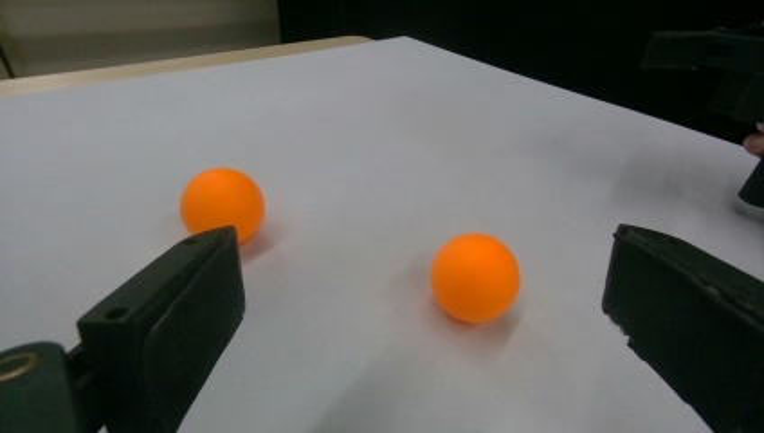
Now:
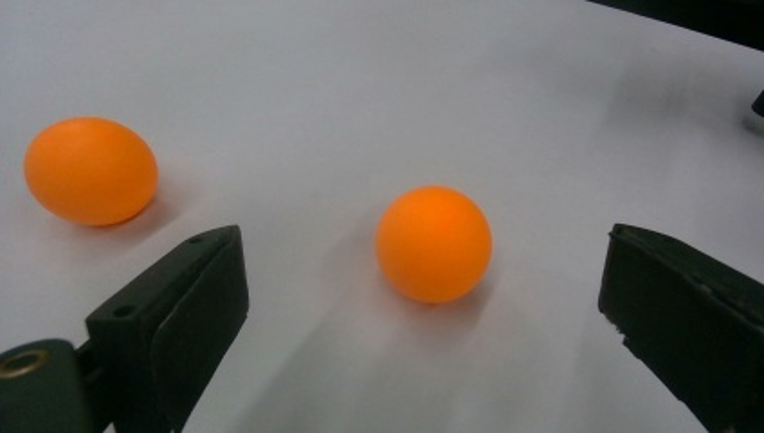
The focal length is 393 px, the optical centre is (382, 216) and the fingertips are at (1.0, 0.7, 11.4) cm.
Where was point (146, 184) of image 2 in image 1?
[255, 220]
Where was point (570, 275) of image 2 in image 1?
[583, 313]
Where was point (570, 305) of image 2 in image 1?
[583, 336]
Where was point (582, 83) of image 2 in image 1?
[594, 166]
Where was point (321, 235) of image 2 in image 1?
[384, 269]
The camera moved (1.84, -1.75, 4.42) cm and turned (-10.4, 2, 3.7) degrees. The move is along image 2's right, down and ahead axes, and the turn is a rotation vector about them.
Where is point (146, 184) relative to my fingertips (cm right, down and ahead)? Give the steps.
In image 1: (255, 220)
Lens distortion: small
Without the rotation = (255, 220) rotated by (10.4, -2, -3.7) degrees = (236, 157)
Disparity in x = 236 − 146 = 90 px
Pixels from centre = 236 − 382 = -146 px
Depth = (focal length × move right − pixels from centre × move ahead) / disparity = (393 × 1.84 − (-146) × 4.42) / 90 = (723.12 − (-645.32)) / 90 = 1368.44 / 90 = 15.2 cm
Right of the camera = (x − centre x) × depth / focal length = (146 − 382) × 15.2 / 393 = -9.1 cm
Down from the camera = (y − centre y) × depth / focal length = (184 − 216) × 15.2 / 393 = -1.2 cm
From the fingertips = (right, down, depth) − fingertips = (-9.1, -1.2, 15.2) − (1.0, 0.7, 11.4) = (-10.1, -1.9, 3.8) cm
If I closed now, would that point be between the fingertips? no
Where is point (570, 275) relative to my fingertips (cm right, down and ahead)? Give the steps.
In image 1: (583, 313)
Lens distortion: small
Without the rotation = (583, 313) rotated by (10.4, -2, -3.7) degrees = (565, 227)
Disparity in y = 227 − 275 = -48 px
Pixels from centre = 227 − 216 = 11 px
Depth = (focal length × move down − pixels from centre × move ahead) / disparity = (393 × (-1.75) − 11 × 4.42) / (-48) = (-687.75 − 48.62) / (-48) = -736.37 / (-48) = 15.3 cm
Right of the camera = (x − centre x) × depth / focal length = (570 − 382) × 15.3 / 393 = 7.3 cm
Down from the camera = (y − centre y) × depth / focal length = (275 − 216) × 15.3 / 393 = 2.3 cm
From the fingertips = (right, down, depth) − fingertips = (7.3, 2.3, 15.3) − (1.0, 0.7, 11.4) = (6.3, 1.6, 3.9) cm
If I closed now, would that point be between the fingertips? no
